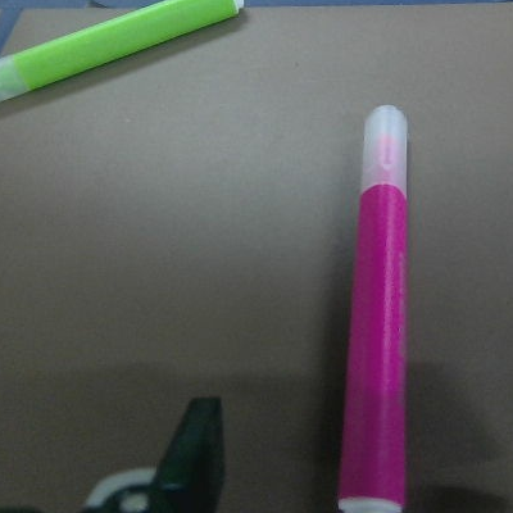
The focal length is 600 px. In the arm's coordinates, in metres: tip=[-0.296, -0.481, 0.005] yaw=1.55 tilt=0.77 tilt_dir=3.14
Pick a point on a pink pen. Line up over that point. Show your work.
Pink pen: at (371, 473)
Spot straight below the gripper: (368, 419)
Offset right in the image ≈ -0.001 m
Offset up in the image ≈ -0.016 m
Image right, in the arm's axes = (cos(yaw), sin(yaw)) = (cos(1.55), sin(1.55)) = (0.021, 1.000)
Image up, in the arm's axes = (-sin(yaw), cos(yaw)) = (-1.000, 0.021)
Move = offset right × image right + offset up × image up = -0.001 × (0.021, 1.000) + (-0.016) × (-1.000, 0.021) = (0.016, -0.001) m
New position = tip + move = (-0.296, -0.481) + (0.016, -0.001) = (-0.280, -0.482) m
Length of the move = √(0.016² + (-0.001)²) = 0.016 m
Lined up to begin with (within 0.02 m)? 0.016 < 0.02, so yes
